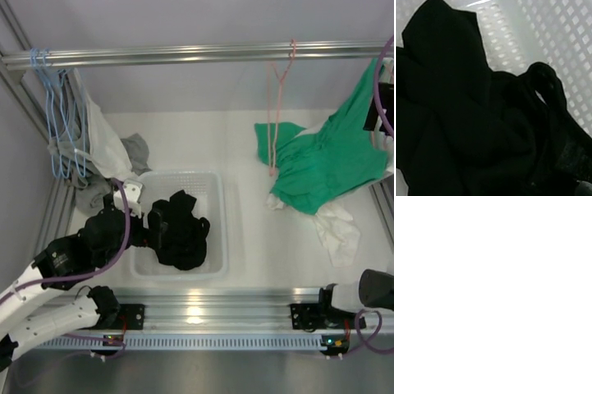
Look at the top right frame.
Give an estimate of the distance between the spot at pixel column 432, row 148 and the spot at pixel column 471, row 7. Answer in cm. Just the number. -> 20.3
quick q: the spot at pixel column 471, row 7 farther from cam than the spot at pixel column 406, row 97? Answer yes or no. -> Yes.
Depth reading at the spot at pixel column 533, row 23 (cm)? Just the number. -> 40.6
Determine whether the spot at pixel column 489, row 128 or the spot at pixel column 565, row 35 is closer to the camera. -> spot at pixel column 489, row 128
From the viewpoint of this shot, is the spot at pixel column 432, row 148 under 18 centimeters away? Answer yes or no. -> No.
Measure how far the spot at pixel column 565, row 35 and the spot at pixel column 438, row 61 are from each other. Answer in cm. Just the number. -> 12.7
